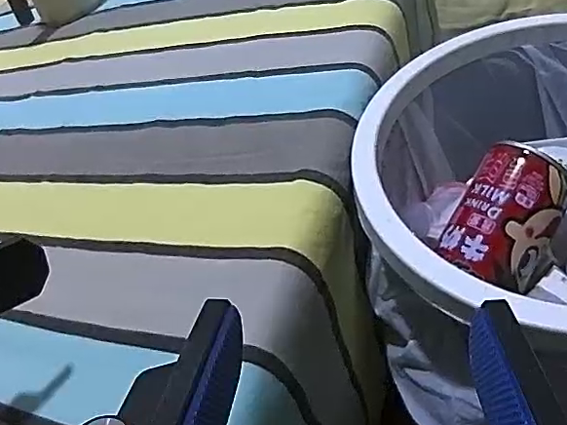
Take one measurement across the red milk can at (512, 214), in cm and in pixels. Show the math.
Real size: about 5.0 cm
Edge pixels: (463, 190), (554, 235)
Size in the image = sqrt((554 - 463)^2 + (235 - 190)^2) = 102 px
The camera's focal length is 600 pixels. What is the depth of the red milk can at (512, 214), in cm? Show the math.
Depth = focal length * real size / size in the image = 600 * 5.0 / 102 = 29.4 cm
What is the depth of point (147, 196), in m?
0.315
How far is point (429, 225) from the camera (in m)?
0.333
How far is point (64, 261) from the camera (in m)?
0.285
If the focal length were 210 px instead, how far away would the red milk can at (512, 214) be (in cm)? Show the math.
Depth = focal length * real size / size in the image = 210 * 5.0 / 102 = 10.3 cm
